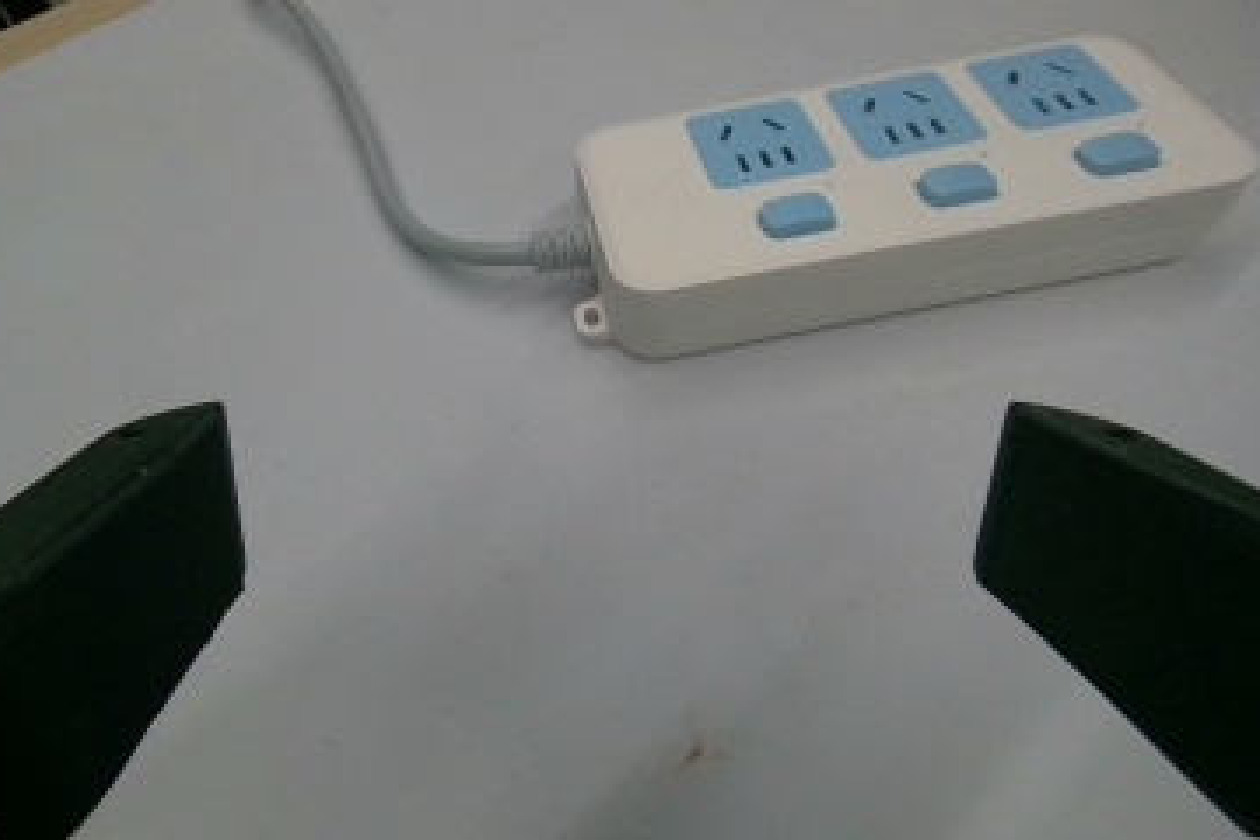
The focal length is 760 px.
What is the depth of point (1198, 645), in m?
0.068
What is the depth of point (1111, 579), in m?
0.076
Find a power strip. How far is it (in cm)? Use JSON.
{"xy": [1013, 169], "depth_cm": 19.5}
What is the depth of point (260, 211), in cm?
27.2
